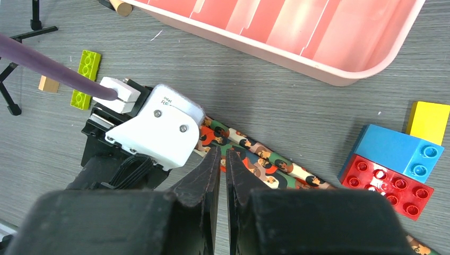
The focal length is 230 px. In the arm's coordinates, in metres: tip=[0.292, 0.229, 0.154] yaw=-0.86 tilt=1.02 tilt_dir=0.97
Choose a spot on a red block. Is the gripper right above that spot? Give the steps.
Red block: at (366, 175)
Going straight down, the gripper lands at: (265, 151)
Error right in the picture: about 0.099 m
Error up in the picture: about -0.020 m
Picture right, in the arm's axes = (cos(yaw), sin(yaw)) = (cos(-0.86), sin(-0.86)) = (0.652, -0.758)
Picture up, in the arm's axes = (-sin(yaw), cos(yaw)) = (0.758, 0.652)
Move = error right * picture right + error up * picture up = 0.099 * (0.652, -0.758) + (-0.020) * (0.758, 0.652) = (0.049, -0.088) m
Target = tip + move = (0.292, 0.229) + (0.049, -0.088) = (0.341, 0.141) m
Distance to move = sqrt(0.049^2 + (-0.088)^2) = 0.101 m
Lined up (within 0.02 m)? 0.101 >= 0.02, so no
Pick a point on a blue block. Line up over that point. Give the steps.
Blue block: at (405, 153)
Going straight down, the gripper lands at: (265, 151)
Error right in the picture: about 0.124 m
Error up in the picture: about 0.000 m
Picture right, in the arm's axes = (cos(yaw), sin(yaw)) = (cos(-0.86), sin(-0.86)) = (0.652, -0.758)
Picture up, in the arm's axes = (-sin(yaw), cos(yaw)) = (0.758, 0.652)
Move = error right * picture right + error up * picture up = 0.124 * (0.652, -0.758) + 0.000 * (0.758, 0.652) = (0.081, -0.094) m
Target = tip + move = (0.292, 0.229) + (0.081, -0.094) = (0.373, 0.135) m
Distance to move = sqrt(0.081^2 + (-0.094)^2) = 0.124 m
Lined up to begin with (within 0.02 m)? 0.124 >= 0.02, so no
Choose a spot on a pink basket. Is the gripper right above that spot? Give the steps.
Pink basket: at (333, 39)
Going straight down, the gripper lands at: (265, 151)
Error right in the picture: about 0.076 m
Error up in the picture: about 0.126 m
Picture right, in the arm's axes = (cos(yaw), sin(yaw)) = (cos(-0.86), sin(-0.86)) = (0.652, -0.758)
Picture up, in the arm's axes = (-sin(yaw), cos(yaw)) = (0.758, 0.652)
Move = error right * picture right + error up * picture up = 0.076 * (0.652, -0.758) + 0.126 * (0.758, 0.652) = (0.145, 0.025) m
Target = tip + move = (0.292, 0.229) + (0.145, 0.025) = (0.437, 0.254) m
Distance to move = sqrt(0.145^2 + 0.025^2) = 0.147 m
Lined up (within 0.02 m)? 0.147 >= 0.02, so no
